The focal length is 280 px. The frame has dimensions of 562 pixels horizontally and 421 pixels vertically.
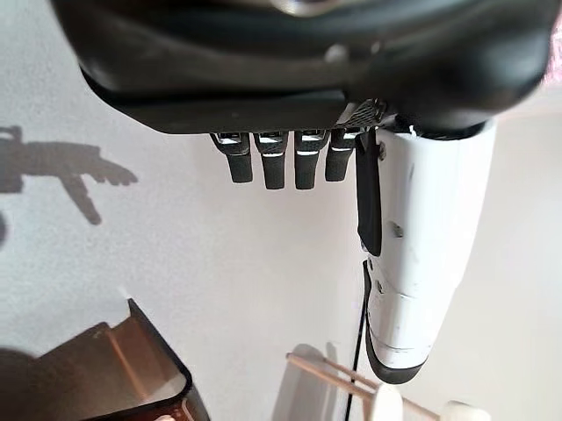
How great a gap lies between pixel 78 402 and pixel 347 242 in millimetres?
1103

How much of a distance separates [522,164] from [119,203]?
1.674 meters

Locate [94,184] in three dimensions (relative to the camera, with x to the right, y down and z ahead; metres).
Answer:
(-0.367, -0.038, 0.539)

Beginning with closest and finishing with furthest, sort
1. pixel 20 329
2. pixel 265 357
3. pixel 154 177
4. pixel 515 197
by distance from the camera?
pixel 20 329 → pixel 154 177 → pixel 265 357 → pixel 515 197

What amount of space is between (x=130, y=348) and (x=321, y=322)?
781 mm

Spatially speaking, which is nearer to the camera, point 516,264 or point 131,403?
point 131,403

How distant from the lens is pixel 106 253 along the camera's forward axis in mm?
555

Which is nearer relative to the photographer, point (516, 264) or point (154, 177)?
point (154, 177)

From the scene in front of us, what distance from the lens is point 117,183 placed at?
22.44 inches

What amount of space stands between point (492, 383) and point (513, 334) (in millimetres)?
206

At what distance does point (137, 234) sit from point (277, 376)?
0.686 metres

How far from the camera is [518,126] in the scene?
57.15 inches

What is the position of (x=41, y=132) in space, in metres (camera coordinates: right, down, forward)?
(-0.415, -0.122, 0.478)

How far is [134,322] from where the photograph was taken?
595 mm

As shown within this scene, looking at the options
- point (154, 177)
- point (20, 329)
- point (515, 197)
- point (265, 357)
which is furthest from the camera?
point (515, 197)

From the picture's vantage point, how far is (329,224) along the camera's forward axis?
1243 mm

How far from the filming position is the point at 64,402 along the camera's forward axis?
49.6 centimetres

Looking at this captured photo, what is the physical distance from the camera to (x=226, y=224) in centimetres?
78.9

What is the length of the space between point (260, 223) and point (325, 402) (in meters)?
0.870

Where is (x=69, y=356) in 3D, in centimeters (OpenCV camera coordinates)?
(-39.0, 27.1, 50.4)

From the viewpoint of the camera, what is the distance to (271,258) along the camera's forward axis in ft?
3.084

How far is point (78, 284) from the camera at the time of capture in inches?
20.34
